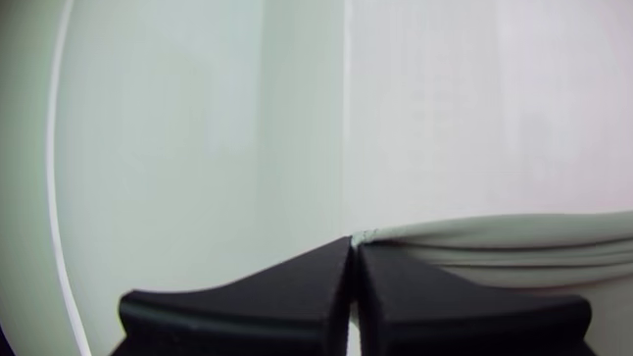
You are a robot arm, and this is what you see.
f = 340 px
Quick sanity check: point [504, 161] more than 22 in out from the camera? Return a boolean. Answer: False
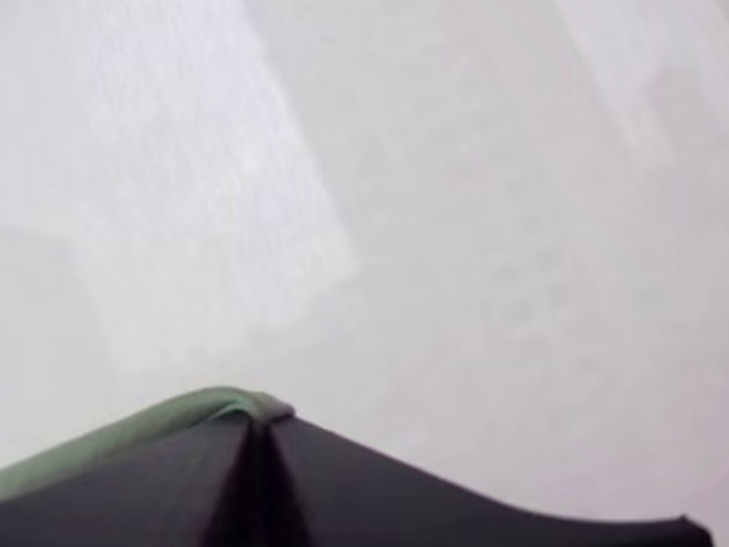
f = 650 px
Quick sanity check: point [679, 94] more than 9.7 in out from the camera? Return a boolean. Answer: True
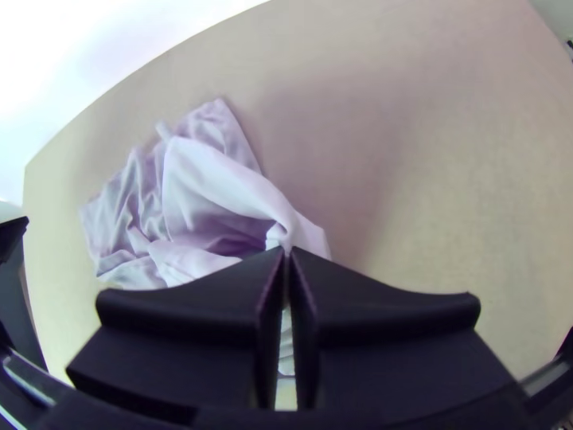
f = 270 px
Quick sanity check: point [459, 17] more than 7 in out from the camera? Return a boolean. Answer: True
